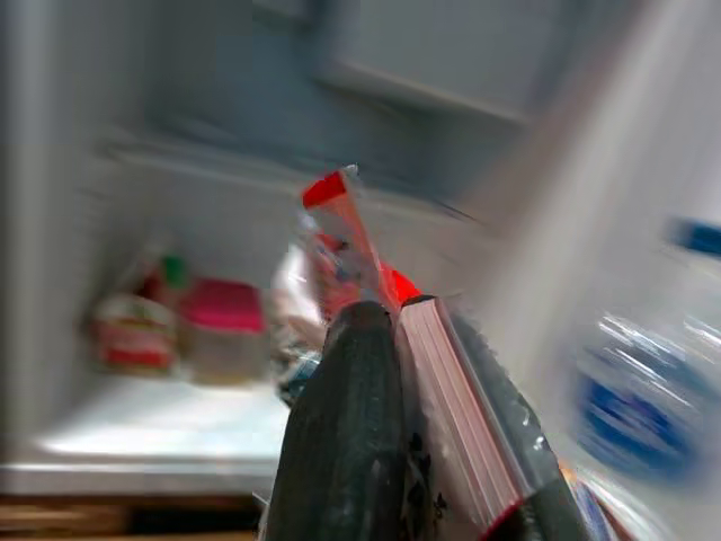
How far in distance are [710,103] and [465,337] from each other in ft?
0.848

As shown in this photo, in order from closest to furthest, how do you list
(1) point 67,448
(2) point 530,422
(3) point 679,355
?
(2) point 530,422 → (3) point 679,355 → (1) point 67,448

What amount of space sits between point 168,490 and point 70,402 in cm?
9.5

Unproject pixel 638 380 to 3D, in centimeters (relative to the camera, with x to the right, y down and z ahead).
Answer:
(13.6, 5.6, 22.1)

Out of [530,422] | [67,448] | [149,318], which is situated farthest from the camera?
[149,318]

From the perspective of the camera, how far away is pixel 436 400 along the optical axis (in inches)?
2.55

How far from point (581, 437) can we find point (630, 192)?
133 millimetres

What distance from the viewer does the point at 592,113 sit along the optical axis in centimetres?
32.6

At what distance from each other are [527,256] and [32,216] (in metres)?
0.343

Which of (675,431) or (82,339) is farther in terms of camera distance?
(82,339)

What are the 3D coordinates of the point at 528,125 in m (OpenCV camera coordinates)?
(0.146, -0.121, 0.392)

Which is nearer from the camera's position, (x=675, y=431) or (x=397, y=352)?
(x=397, y=352)

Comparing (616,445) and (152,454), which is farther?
(152,454)

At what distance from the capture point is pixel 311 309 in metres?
0.122

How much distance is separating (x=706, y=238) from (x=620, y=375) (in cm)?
7.5

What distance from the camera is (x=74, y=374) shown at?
342 millimetres

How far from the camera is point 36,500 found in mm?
293

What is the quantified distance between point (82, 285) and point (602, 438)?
1.157ft

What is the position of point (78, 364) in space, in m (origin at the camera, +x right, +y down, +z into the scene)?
(-0.216, 0.075, 0.348)

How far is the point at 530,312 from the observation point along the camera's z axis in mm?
355

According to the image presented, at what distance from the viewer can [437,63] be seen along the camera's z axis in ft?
1.198

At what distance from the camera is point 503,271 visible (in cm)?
40.0

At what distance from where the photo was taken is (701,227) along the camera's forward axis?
20.3cm
